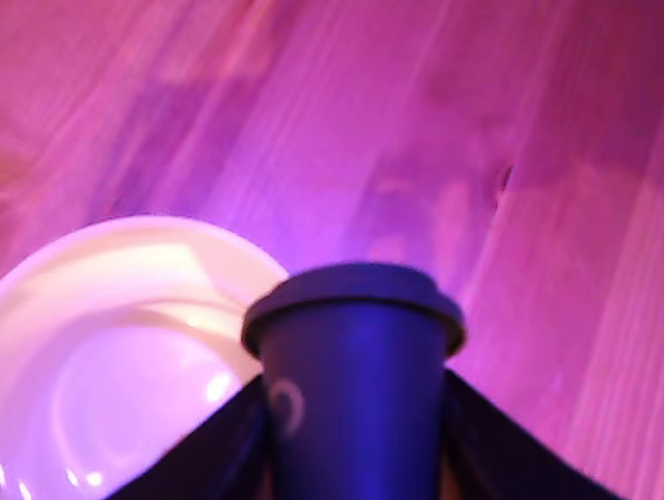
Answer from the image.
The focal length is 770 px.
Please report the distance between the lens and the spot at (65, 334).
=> 0.205 m
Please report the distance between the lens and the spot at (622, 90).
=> 0.297 m
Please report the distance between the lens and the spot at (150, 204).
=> 0.251 m
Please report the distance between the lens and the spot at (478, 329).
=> 0.262 m
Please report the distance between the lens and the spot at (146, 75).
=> 0.261 m
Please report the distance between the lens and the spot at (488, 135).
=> 0.281 m
